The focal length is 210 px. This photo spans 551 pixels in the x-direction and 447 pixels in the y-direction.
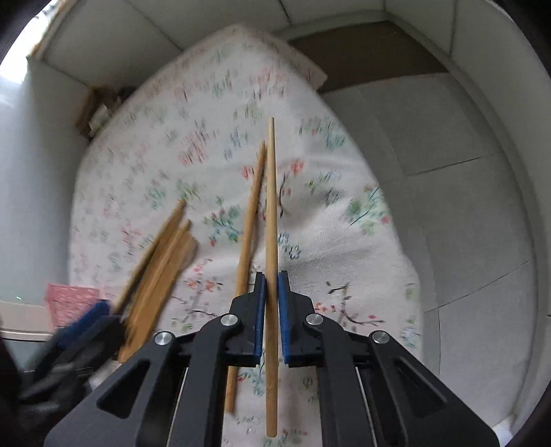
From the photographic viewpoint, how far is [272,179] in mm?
143

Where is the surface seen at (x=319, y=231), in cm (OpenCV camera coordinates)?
(3.1, 0.2, 13.9)

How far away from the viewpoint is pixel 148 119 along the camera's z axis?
25.9 centimetres

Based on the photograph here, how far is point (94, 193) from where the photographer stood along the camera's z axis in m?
0.306

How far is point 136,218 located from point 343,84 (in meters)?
0.619

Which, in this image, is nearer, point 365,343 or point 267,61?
point 365,343

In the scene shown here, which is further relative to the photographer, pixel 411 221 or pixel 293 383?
pixel 411 221

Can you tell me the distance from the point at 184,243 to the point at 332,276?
132mm

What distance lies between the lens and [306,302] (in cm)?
9.5

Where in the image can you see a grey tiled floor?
[465, 213]

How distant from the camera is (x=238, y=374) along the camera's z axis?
139 mm

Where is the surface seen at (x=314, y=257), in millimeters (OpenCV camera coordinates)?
(28, 19, 136)

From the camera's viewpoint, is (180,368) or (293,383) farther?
(293,383)

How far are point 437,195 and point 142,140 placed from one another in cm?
57.8

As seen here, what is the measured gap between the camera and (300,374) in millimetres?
122

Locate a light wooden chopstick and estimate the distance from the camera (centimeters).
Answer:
(271, 213), 13.4 centimeters

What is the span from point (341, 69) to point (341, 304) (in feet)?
2.247

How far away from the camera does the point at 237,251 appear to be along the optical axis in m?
0.161

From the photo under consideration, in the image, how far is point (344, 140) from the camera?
17.0 centimetres
